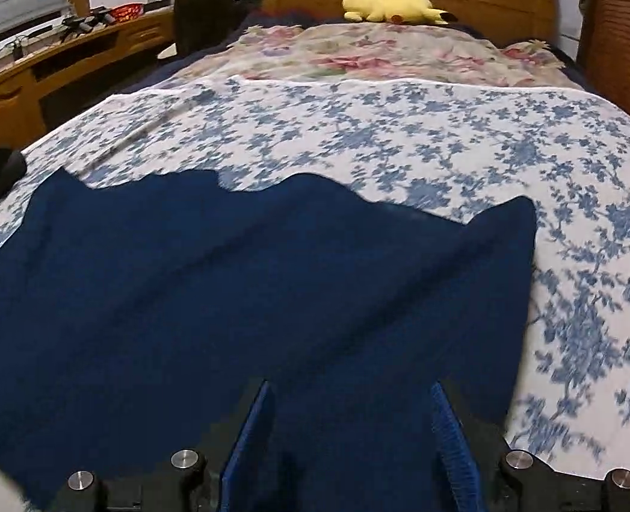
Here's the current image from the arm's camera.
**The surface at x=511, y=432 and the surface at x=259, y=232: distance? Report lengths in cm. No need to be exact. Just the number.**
24

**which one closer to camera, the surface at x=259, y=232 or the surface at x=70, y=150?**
surface at x=259, y=232

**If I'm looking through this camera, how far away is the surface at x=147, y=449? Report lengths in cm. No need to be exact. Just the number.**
17

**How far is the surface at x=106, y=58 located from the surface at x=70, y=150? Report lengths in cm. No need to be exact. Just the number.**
102

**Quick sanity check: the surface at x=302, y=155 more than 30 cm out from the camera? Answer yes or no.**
yes

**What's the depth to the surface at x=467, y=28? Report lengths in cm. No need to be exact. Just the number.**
120

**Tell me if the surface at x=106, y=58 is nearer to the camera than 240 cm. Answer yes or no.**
yes

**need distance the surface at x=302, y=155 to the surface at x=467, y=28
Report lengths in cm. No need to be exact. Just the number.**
125

